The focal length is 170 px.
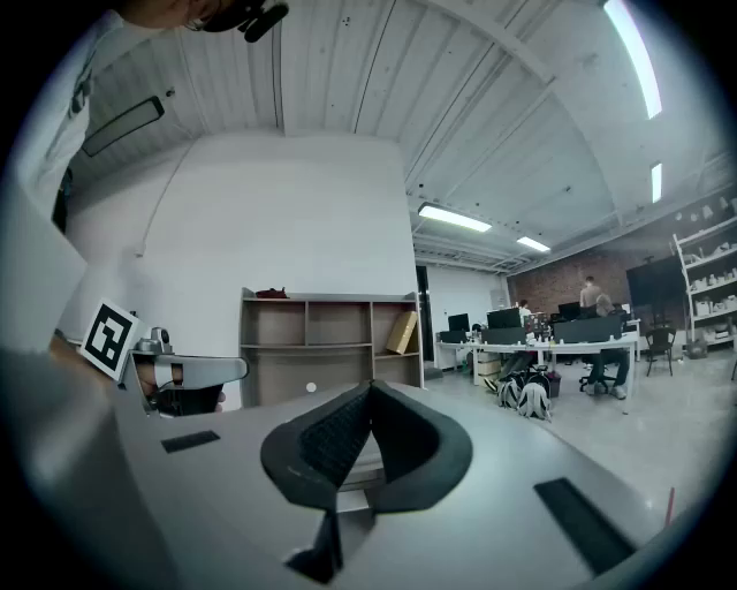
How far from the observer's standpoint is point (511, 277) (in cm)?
448.6

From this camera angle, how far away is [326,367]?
84.8 cm

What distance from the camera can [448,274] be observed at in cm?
435.0

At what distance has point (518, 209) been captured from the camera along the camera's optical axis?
2204mm

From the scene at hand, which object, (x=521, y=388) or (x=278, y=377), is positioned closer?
(x=278, y=377)

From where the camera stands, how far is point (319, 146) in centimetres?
113.7

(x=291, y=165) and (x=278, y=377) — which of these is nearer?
(x=278, y=377)

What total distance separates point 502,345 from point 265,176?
339.6cm

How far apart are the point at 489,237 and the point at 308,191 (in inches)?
144.20

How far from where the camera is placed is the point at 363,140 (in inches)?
50.38

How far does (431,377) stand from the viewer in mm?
3414

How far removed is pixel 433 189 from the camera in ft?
6.74

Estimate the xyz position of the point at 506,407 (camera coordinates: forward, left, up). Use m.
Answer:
(1.637, -1.706, -1.430)

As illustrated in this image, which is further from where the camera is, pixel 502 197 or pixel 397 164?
pixel 502 197

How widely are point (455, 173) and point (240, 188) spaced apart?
2237 mm

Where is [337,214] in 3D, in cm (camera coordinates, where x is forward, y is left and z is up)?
(104.7, 21.4, 51.1)

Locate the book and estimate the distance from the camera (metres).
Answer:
(402, 333), 0.847 metres

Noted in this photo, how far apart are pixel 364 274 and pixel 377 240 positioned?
25.6 cm
